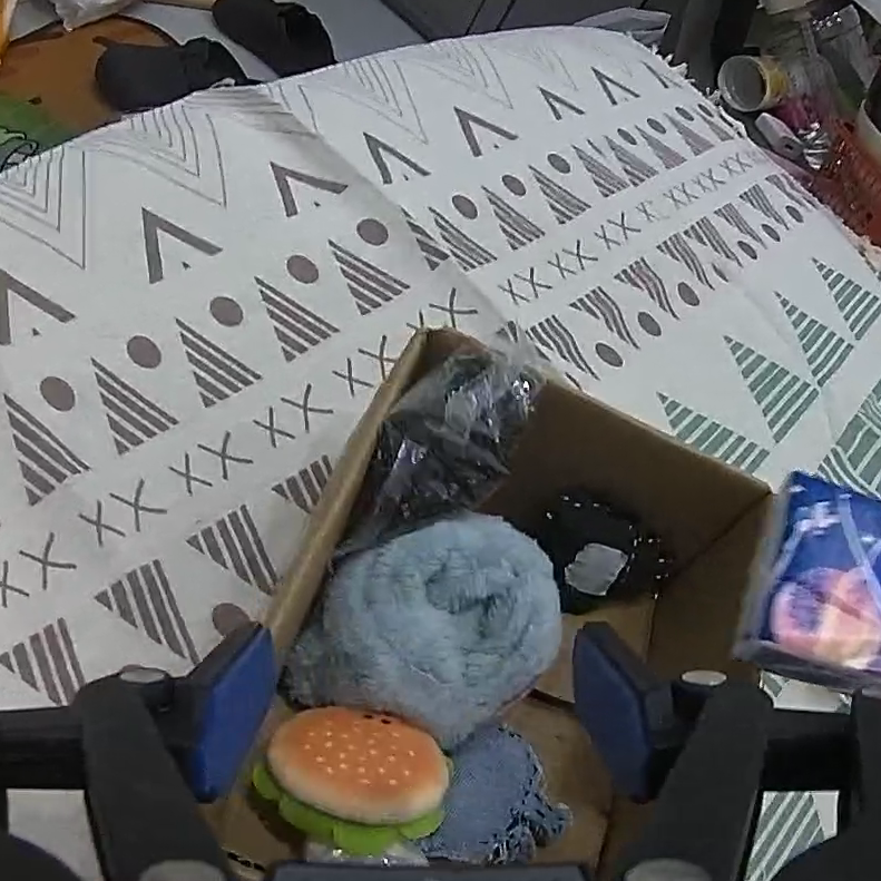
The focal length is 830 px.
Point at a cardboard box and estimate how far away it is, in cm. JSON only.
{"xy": [710, 510], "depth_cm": 32.1}
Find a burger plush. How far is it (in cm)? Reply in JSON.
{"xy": [356, 777], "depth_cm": 24.1}
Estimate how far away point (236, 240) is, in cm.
40.4
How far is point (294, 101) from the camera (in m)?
0.48
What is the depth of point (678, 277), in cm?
51.5
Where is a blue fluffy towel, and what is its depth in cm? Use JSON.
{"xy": [437, 626], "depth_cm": 27.1}
